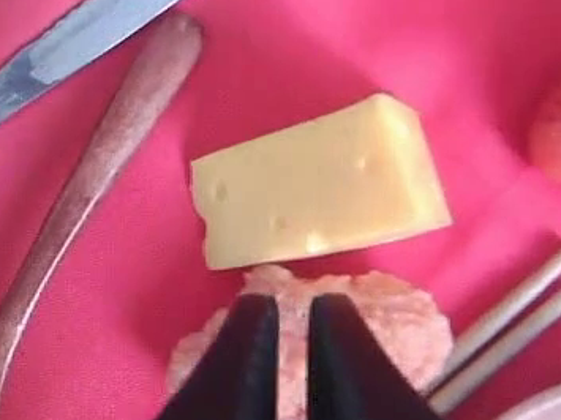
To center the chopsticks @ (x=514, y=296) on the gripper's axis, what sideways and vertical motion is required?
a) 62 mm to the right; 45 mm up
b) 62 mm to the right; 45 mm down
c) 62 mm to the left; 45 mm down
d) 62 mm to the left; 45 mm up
b
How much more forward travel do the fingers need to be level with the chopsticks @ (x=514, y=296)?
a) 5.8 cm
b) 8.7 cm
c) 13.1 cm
b
